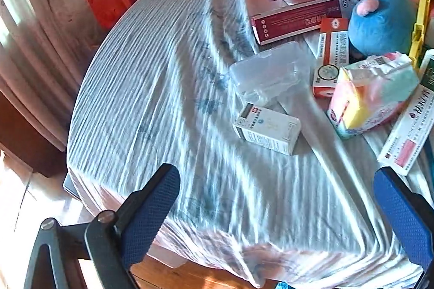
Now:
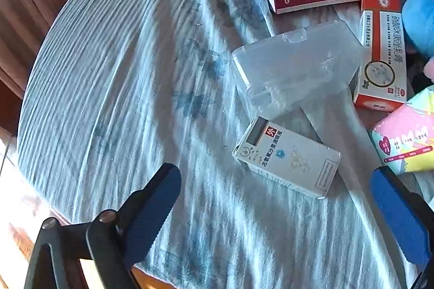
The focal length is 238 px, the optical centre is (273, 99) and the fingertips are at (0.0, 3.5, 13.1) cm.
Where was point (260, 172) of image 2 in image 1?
[250, 136]
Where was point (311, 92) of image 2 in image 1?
[284, 91]
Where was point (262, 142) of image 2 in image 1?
[250, 116]
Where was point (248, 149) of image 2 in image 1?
[242, 120]
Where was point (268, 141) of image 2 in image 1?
[253, 115]
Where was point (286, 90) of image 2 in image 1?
[267, 90]
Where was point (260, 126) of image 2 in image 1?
[248, 108]
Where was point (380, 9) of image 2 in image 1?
[332, 31]
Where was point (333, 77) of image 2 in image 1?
[299, 81]
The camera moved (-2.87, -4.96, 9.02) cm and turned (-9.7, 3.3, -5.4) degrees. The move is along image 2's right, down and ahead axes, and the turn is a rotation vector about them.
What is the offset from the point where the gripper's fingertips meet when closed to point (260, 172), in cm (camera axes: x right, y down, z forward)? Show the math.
Match in image 1: (250, 136)
Lens distortion: small
Corrected for the turn = (250, 136) rotated by (9.7, -3.3, 5.4) degrees = (235, 93)
Parallax in y = 93 - 172 = -79 px
Pixels from centre = 93 - 99 = -6 px
Depth = (focal length * move down - pixels from centre * move ahead) / parallax = (238 * (-4.96) - (-6) * 9.02) / (-79) = (-1180.48 - (-54.12)) / (-79) = -1126.36 / (-79) = 14.3 cm
Right of the camera = (x - centre x) * depth / focal length = (260 - 273) * 14.3 / 238 = -0.8 cm
Down from the camera = (y - centre y) * depth / focal length = (172 - 99) * 14.3 / 238 = 4.4 cm
Offset = (right, down, depth) - fingertips = (-0.8, 4.4, 14.3) - (0.0, 3.5, 13.1) = (-0.8, 0.9, 1.2) cm
Is that point where the fingertips would close? maybe
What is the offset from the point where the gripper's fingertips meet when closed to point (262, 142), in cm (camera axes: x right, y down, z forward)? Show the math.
Match in image 1: (250, 116)
Lens distortion: small
Corrected for the turn = (250, 116) rotated by (9.7, -3.3, 5.4) degrees = (236, 73)
Parallax in y = 73 - 142 = -69 px
Pixels from centre = 73 - 99 = -26 px
Depth = (focal length * move down - pixels from centre * move ahead) / parallax = (238 * (-4.96) - (-26) * 9.02) / (-69) = (-1180.48 - (-234.52)) / (-69) = -945.96 / (-69) = 13.7 cm
Right of the camera = (x - centre x) * depth / focal length = (262 - 273) * 13.7 / 238 = -0.6 cm
Down from the camera = (y - centre y) * depth / focal length = (142 - 99) * 13.7 / 238 = 2.5 cm
Offset = (right, down, depth) - fingertips = (-0.6, 2.5, 13.7) - (0.0, 3.5, 13.1) = (-0.6, -1.0, 0.6) cm
Is that point where the fingertips would close? maybe
